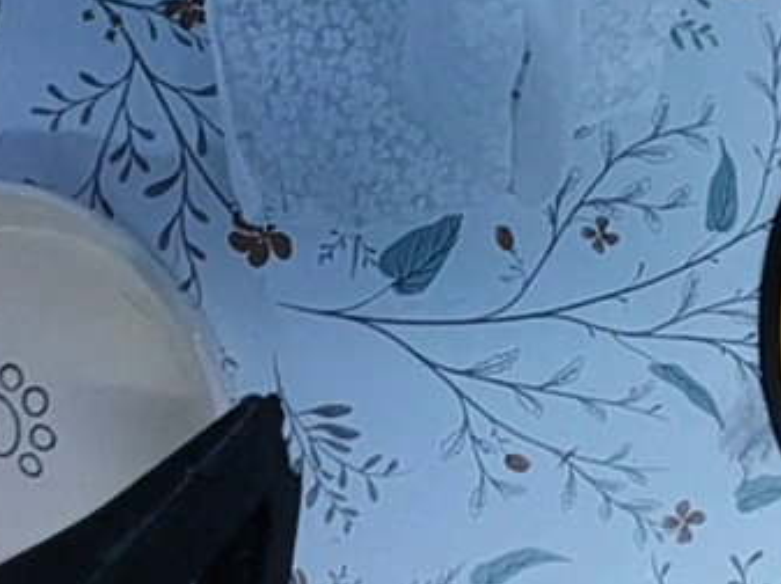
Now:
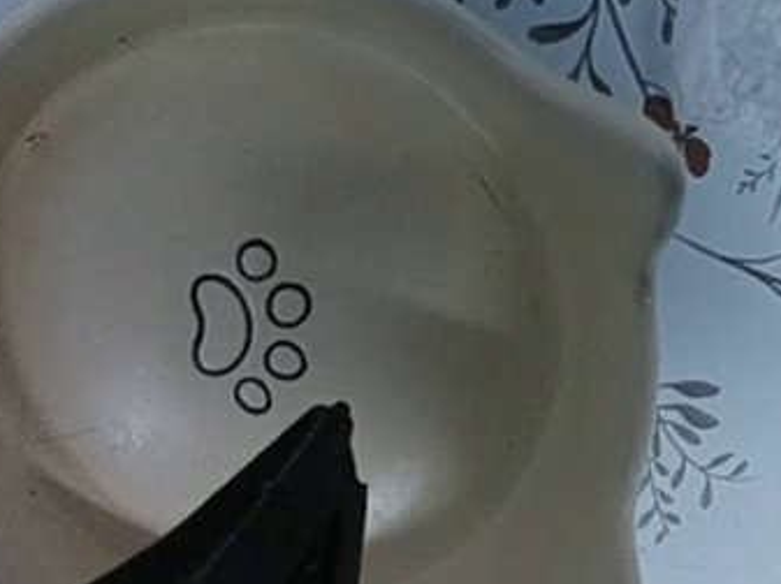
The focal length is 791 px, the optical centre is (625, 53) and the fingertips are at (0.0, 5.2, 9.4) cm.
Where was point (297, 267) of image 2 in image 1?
[34, 376]
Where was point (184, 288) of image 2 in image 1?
out of view
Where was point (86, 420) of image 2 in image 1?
out of view
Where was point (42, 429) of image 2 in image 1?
out of view
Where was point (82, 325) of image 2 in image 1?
out of view
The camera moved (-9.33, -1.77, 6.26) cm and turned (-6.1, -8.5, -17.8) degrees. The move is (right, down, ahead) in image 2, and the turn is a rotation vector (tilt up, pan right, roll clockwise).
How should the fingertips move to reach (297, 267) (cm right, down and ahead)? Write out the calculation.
Same point in image 1: (34, 376)
Lens distortion: too large to triangulate
Depth ≈ 12.6 cm
Right of the camera ≈ -5.7 cm
Down from the camera ≈ 3.7 cm
Offset = (right, down, depth) - fingertips = (-5.7, 3.7, 12.6) - (0.0, 5.2, 9.4) = (-5.7, -1.5, 3.2) cm
Is that point where the fingertips would close? no
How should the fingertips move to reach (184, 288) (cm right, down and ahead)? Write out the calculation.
Same point in image 1: out of view, so can't triangulate
Depth ≈ 11.8 cm
Right of the camera ≈ -7.6 cm
Down from the camera ≈ 4.1 cm
Offset = (right, down, depth) - fingertips = (-7.6, 4.1, 11.8) - (0.0, 5.2, 9.4) = (-7.6, -1.1, 2.4) cm
Is that point where the fingertips would close? no
